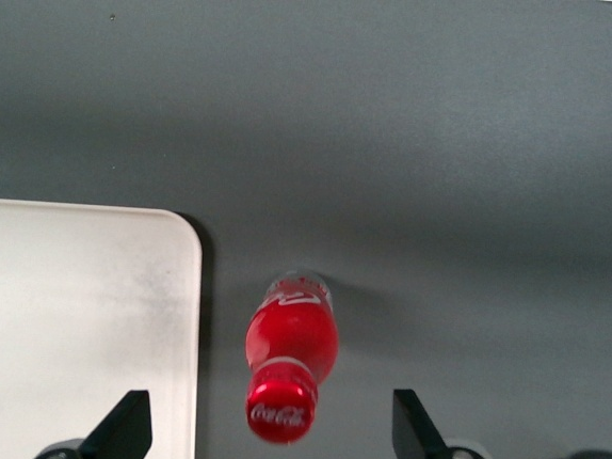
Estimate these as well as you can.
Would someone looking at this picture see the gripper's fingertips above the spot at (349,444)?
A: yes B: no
A: yes
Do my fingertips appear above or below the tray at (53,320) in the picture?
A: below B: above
A: below
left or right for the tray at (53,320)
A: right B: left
B: left
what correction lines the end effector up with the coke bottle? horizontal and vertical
0.9 cm right, 0.8 cm up
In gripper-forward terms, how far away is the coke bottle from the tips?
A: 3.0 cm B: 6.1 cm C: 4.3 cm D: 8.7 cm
C: 4.3 cm
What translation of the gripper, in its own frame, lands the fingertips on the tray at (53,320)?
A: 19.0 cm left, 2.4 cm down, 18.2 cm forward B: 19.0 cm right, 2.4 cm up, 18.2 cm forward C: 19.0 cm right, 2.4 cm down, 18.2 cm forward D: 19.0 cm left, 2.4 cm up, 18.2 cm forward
A: 19.0 cm left, 2.4 cm down, 18.2 cm forward
